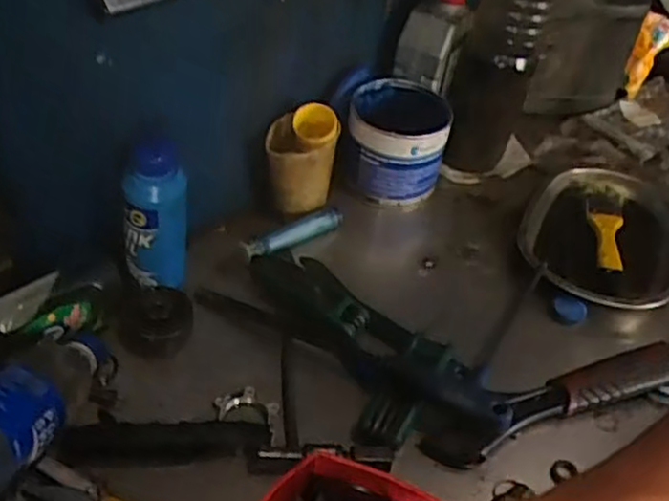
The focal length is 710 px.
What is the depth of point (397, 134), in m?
0.69
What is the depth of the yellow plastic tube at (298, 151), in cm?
67.9
